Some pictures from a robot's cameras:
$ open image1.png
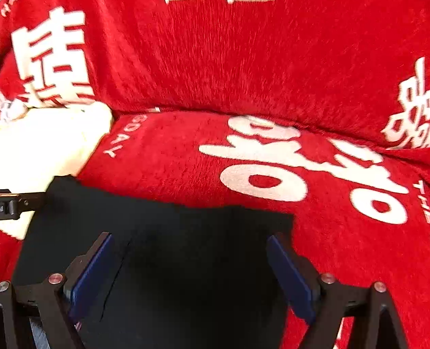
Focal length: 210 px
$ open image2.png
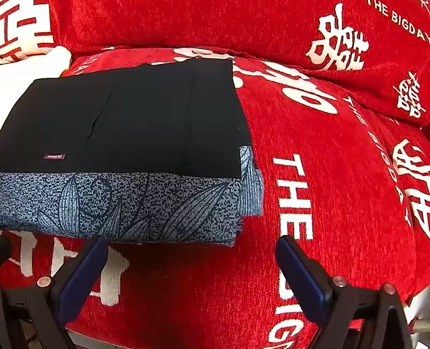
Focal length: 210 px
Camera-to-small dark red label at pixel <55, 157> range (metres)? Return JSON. {"result_m": 0.131}
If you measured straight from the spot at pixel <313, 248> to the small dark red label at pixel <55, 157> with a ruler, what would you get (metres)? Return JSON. {"result_m": 0.257}
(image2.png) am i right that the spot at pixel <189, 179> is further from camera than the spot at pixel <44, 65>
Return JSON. {"result": false}
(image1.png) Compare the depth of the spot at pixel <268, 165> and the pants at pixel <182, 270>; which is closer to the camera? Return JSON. {"result": "pants at pixel <182, 270>"}
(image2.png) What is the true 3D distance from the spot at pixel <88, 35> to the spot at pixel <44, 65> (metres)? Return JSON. {"result_m": 0.128}
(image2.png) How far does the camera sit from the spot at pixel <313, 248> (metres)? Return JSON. {"result_m": 0.194}
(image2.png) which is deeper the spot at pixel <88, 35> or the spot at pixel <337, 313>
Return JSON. {"result": "spot at pixel <88, 35>"}
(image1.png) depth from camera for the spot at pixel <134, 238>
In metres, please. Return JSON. {"result_m": 0.155}
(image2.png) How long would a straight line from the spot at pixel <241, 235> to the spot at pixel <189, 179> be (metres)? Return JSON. {"result_m": 0.090}
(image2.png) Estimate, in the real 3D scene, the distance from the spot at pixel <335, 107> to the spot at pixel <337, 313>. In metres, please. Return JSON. {"result_m": 0.422}
